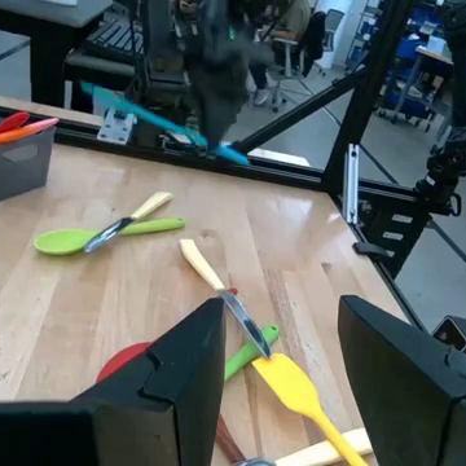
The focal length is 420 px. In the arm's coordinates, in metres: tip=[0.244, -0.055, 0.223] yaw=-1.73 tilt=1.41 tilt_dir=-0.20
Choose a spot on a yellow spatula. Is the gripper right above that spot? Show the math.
Yellow spatula: at (286, 379)
Where the gripper would land: below the picture
Offset right in the picture: about 0.085 m
Offset up in the picture: about 0.177 m
Picture right, in the arm's axes = (cos(yaw), sin(yaw)) = (cos(-1.73), sin(-1.73)) = (-0.159, -0.987)
Picture up, in the arm's axes = (-sin(yaw), cos(yaw)) = (0.987, -0.159)
Move = offset right * picture right + offset up * picture up = 0.085 * (-0.159, -0.987) + 0.177 * (0.987, -0.159) = (0.161, -0.112) m
Target = tip + move = (0.244, -0.055) + (0.161, -0.112) = (0.405, -0.167) m
Length of the move = sqrt(0.161^2 + (-0.112)^2) = 0.196 m
Lined up (within 0.02 m)? 0.196 >= 0.02, so no
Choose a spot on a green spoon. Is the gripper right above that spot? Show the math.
Green spoon: at (62, 241)
Where the gripper would land: below the picture
Offset right in the picture: about -0.164 m
Offset up in the picture: about 0.322 m
Picture right, in the arm's axes = (cos(yaw), sin(yaw)) = (cos(-1.73), sin(-1.73)) = (-0.159, -0.987)
Picture up, in the arm's axes = (-sin(yaw), cos(yaw)) = (0.987, -0.159)
Move = offset right * picture right + offset up * picture up = -0.164 * (-0.159, -0.987) + 0.322 * (0.987, -0.159) = (0.344, 0.111) m
Target = tip + move = (0.244, -0.055) + (0.344, 0.111) = (0.588, 0.056) m
Length of the move = sqrt(0.344^2 + 0.111^2) = 0.361 m
Lined up (within 0.02 m)? 0.361 >= 0.02, so no
